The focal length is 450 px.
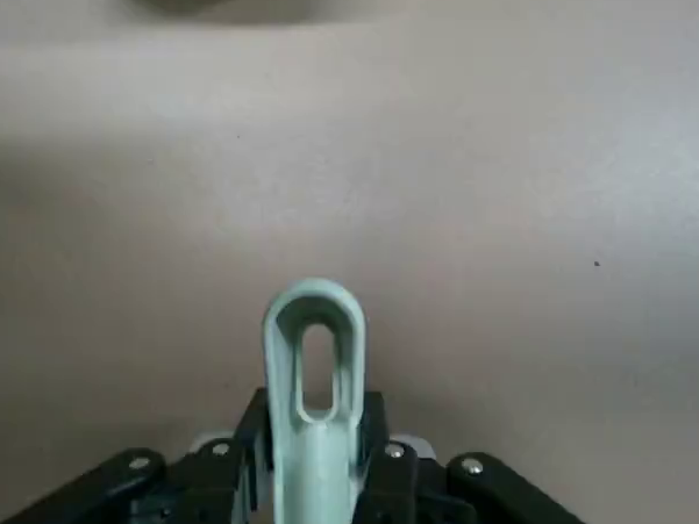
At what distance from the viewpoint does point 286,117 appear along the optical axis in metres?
0.291

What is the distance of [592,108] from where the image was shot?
0.947ft

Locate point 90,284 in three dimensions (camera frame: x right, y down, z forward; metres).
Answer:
(-0.158, 0.013, 0.271)

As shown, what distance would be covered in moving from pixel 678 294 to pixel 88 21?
0.419 metres

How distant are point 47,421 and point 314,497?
200mm

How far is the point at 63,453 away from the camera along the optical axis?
252mm

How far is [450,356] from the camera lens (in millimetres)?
260

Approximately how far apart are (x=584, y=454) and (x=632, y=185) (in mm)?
164

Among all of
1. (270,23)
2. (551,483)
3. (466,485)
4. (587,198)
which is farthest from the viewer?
(270,23)

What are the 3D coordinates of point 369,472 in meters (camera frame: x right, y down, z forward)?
(0.004, 0.047, 0.099)

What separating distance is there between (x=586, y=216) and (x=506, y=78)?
0.103 metres

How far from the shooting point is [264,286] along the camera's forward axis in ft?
0.885

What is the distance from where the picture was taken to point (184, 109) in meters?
0.294

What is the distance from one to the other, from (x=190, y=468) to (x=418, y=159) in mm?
228

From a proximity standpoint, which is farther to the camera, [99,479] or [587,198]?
[587,198]

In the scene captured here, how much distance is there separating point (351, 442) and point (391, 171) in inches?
7.19

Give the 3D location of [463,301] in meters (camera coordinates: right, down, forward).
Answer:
(0.067, 0.023, 0.266)

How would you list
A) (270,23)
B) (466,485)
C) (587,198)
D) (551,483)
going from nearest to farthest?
(466,485)
(551,483)
(587,198)
(270,23)

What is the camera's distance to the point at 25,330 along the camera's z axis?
0.266m

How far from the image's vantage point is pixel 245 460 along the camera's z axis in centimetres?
11.4

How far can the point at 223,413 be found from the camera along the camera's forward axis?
255 mm

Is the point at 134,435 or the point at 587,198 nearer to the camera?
the point at 134,435

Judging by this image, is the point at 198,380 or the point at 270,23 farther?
the point at 270,23
